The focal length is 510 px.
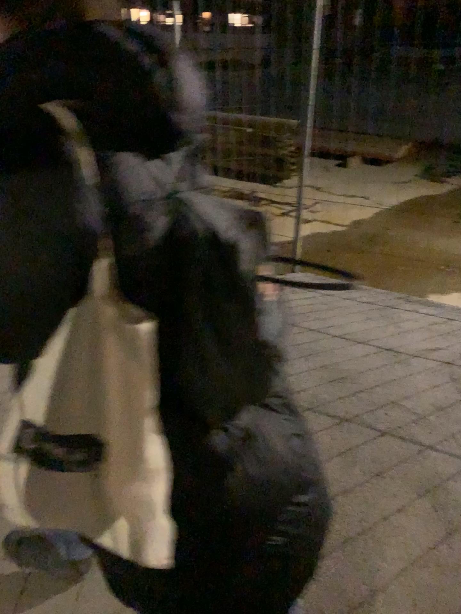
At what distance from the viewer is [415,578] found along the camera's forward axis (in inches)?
57.4

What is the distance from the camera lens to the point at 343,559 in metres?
1.52

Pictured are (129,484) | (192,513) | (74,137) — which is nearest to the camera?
(74,137)

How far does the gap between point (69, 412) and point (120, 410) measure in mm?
73

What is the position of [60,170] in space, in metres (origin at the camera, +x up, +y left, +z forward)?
(0.17, 0.22, 0.65)

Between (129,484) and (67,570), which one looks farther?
(67,570)

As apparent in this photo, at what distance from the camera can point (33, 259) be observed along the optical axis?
660 mm

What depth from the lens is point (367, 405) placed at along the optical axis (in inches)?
85.7

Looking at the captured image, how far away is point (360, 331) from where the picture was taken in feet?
9.04

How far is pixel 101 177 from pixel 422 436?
5.71 ft

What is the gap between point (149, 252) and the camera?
2.45ft

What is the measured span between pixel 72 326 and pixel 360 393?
1.77 metres

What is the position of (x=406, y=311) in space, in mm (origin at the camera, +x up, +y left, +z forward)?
(-66, -1011, 2928)

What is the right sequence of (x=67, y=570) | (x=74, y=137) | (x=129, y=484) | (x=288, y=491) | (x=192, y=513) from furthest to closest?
(x=67, y=570) → (x=288, y=491) → (x=192, y=513) → (x=129, y=484) → (x=74, y=137)

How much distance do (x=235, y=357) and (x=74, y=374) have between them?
27cm

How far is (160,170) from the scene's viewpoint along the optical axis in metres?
0.76

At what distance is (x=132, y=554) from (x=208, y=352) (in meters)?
0.33

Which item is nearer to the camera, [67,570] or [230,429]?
[230,429]

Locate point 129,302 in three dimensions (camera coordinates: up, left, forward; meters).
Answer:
(0.00, 0.14, 0.74)

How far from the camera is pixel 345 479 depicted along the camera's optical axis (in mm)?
1798

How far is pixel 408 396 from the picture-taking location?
222 cm

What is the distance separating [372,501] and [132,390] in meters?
1.28

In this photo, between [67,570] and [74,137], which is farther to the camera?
[67,570]
